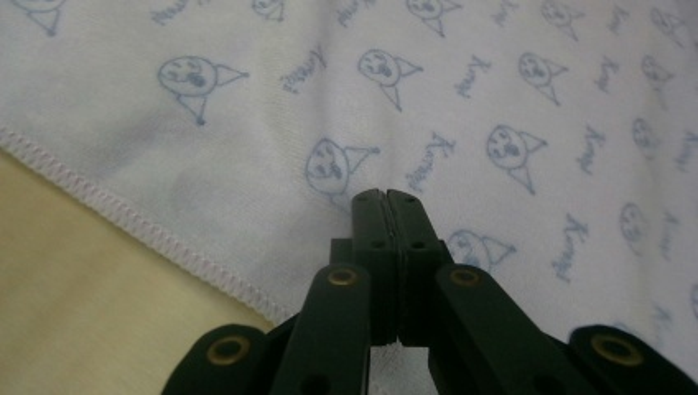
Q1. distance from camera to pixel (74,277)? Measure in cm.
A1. ~11.2 centimetres

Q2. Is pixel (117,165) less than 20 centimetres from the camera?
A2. Yes

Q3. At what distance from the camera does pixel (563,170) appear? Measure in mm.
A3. ~188 millimetres

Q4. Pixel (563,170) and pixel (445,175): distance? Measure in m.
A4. ~0.074 metres

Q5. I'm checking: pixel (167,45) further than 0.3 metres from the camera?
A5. No

